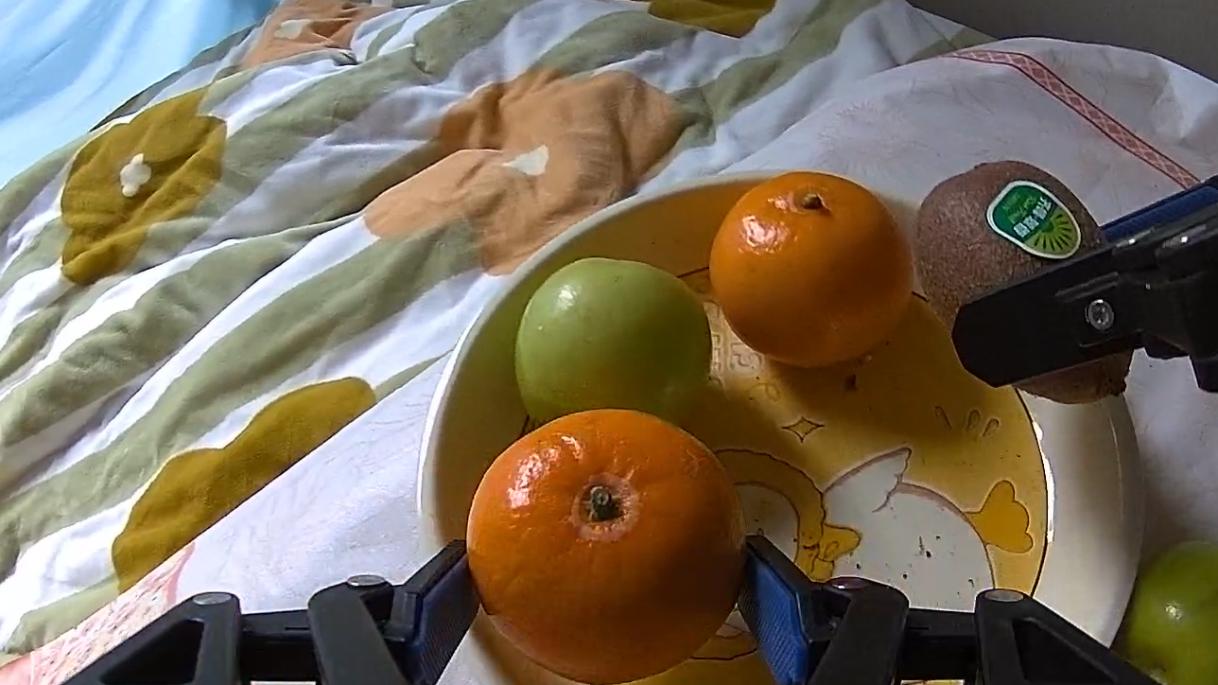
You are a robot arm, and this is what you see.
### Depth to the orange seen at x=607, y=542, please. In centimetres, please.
The camera is 12.3 cm from the orange seen at x=607, y=542.

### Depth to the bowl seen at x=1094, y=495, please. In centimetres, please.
The camera is 16.1 cm from the bowl seen at x=1094, y=495.

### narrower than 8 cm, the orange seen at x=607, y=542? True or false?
true

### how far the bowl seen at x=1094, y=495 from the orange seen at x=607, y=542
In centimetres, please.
The distance is about 14.0 cm.

